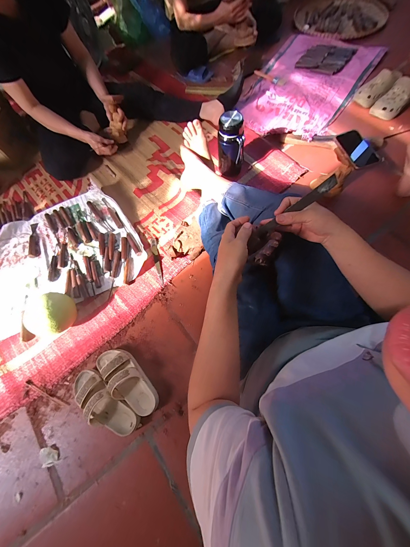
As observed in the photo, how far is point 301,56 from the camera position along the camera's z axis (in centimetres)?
105.5

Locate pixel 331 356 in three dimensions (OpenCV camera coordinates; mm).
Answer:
(157, 102, 257)

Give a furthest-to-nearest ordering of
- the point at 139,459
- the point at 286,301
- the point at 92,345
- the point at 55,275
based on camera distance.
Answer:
1. the point at 55,275
2. the point at 92,345
3. the point at 139,459
4. the point at 286,301

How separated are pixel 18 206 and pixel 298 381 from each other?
120.8 cm

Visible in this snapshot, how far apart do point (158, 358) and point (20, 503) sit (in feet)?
1.628

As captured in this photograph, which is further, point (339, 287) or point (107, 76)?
point (107, 76)

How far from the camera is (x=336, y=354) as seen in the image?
25.5cm

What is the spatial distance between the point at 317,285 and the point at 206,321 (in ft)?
0.940

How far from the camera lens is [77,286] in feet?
2.453

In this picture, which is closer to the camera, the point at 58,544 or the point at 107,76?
the point at 58,544

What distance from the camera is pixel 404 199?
29.86 inches

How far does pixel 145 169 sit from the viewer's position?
0.935 metres

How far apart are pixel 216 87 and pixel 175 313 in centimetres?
112.3

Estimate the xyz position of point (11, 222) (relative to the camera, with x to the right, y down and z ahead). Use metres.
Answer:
(-0.803, -0.209, 0.862)

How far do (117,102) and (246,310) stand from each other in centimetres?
102.7

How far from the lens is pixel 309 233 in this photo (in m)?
0.391

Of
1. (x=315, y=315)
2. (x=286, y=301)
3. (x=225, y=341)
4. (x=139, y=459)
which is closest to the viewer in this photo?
(x=225, y=341)

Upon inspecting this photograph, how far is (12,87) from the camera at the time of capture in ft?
2.513

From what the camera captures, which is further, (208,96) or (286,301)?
(208,96)

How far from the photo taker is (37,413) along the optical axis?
0.629 metres

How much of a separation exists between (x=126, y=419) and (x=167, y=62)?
1.614 m

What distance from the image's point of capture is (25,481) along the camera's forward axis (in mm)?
574

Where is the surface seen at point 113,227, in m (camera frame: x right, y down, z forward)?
(-0.372, -0.187, 0.839)
